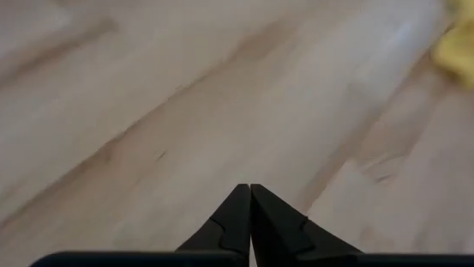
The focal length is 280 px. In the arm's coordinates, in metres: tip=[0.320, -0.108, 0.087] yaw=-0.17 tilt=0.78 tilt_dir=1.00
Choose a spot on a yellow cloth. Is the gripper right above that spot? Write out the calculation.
Yellow cloth: pixel (465, 49)
Going straight down, the gripper lands at: (190, 223)
Gap right in the picture ≈ 0.304 m
Gap up in the picture ≈ 0.198 m
Picture right, in the arm's axes = (cos(yaw), sin(yaw)) = (cos(-0.17), sin(-0.17)) = (0.986, -0.169)
Picture up, in the arm's axes = (-sin(yaw), cos(yaw)) = (0.169, 0.986)
Move = gap right * picture right + gap up * picture up = 0.304 * (0.986, -0.169) + 0.198 * (0.169, 0.986) = (0.333, 0.144) m
Target = tip + move = (0.320, -0.108) + (0.333, 0.144) = (0.653, 0.036) m
Distance to move = sqrt(0.333^2 + 0.144^2) = 0.363 m
Lined up (within 0.02 m)? 0.363 >= 0.02, so no
